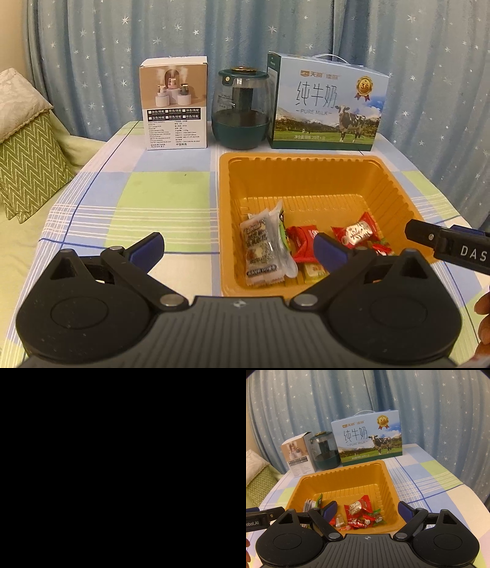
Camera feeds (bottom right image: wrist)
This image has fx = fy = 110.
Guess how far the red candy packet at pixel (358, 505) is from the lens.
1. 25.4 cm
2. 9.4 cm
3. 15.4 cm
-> 1
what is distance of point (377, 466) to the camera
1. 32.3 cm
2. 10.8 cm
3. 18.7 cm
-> 1
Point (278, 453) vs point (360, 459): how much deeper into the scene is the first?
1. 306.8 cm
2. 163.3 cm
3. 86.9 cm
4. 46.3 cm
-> 4
